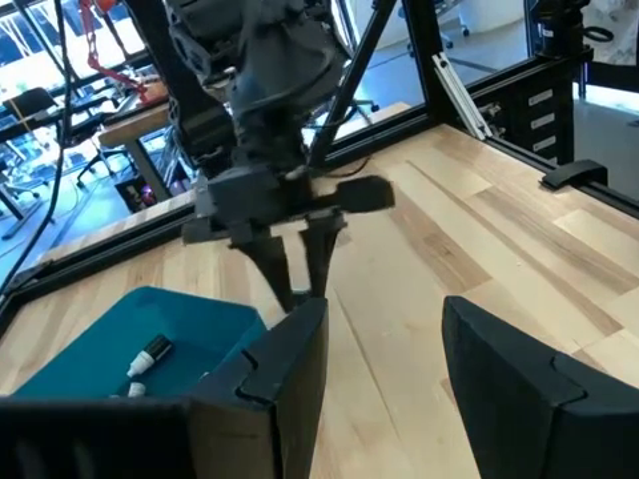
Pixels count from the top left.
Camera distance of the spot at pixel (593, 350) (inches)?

Roughly 11.1 in from the viewpoint.

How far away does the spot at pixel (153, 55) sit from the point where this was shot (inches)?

21.9 in.

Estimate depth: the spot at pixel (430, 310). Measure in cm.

Estimated at 36.9 cm.

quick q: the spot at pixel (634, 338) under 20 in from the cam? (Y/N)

Y.

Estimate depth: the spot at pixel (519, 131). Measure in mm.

718 mm.

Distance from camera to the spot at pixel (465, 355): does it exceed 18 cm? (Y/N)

N.

